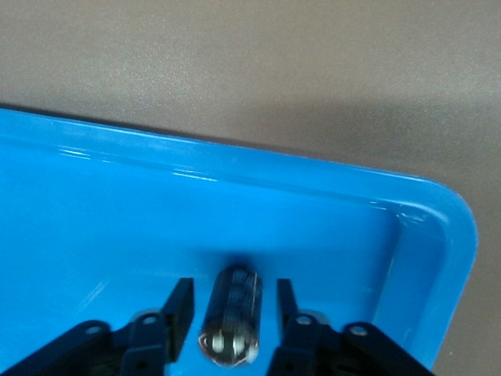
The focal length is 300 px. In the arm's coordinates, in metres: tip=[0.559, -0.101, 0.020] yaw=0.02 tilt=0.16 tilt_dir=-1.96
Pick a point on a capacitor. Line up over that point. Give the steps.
Capacitor: pixel (232, 316)
Spot straight below the gripper: (233, 306)
Gap right in the image ~ 0.001 m
Gap up in the image ~ 0.006 m (measured parallel to the ground, though from here the point appears below the landing spot)
Image right, in the arm's axes = (cos(yaw), sin(yaw)) = (cos(0.02), sin(0.02)) = (1.000, 0.020)
Image up, in the arm's axes = (-sin(yaw), cos(yaw)) = (-0.020, 1.000)
Move = gap right * image right + gap up * image up = 0.001 * (1.000, 0.020) + 0.006 * (-0.020, 1.000) = (0.001, 0.006) m
Goal = tip + move = (0.559, -0.101) + (0.001, 0.006) = (0.560, -0.095) m
Length of the move = sqrt(0.001**2 + 0.006**2) = 0.006 m
Already lined up (within 0.02 m)? 0.006 < 0.02, so yes
